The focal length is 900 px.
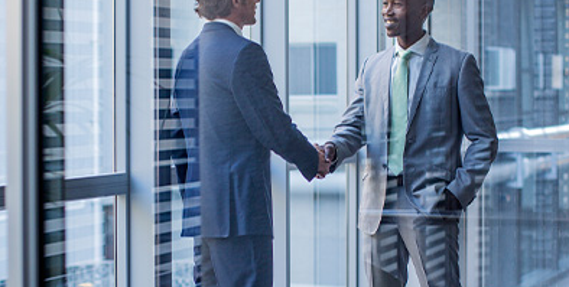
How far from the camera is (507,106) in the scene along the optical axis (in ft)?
12.4

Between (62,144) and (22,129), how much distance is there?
0.18 m

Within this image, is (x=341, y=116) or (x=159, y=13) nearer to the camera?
(x=159, y=13)

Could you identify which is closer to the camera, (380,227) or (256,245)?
(256,245)

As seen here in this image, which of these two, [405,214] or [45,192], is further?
[405,214]

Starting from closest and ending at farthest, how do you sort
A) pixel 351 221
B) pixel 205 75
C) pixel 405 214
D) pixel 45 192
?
1. pixel 45 192
2. pixel 205 75
3. pixel 405 214
4. pixel 351 221

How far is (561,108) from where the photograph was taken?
3.52 m

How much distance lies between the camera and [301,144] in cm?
305

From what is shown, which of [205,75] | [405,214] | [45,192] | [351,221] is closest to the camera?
[45,192]

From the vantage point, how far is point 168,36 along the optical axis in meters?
3.03

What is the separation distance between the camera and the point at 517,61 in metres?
3.72

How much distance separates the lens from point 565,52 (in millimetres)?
3556

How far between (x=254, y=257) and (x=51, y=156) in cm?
84

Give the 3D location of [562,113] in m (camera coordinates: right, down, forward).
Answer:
(1.09, -0.12, 3.53)

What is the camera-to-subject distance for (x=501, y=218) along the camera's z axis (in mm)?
3768

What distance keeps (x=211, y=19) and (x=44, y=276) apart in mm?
1057

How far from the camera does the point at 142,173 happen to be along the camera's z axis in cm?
293

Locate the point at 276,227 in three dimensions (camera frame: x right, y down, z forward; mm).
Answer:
(-33, 343, 3709)

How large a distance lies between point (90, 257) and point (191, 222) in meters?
0.41

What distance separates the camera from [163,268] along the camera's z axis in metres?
3.01

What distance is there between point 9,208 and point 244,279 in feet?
2.94

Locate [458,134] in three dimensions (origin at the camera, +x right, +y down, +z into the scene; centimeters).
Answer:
(63, -3, 326)

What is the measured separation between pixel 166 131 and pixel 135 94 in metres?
0.16
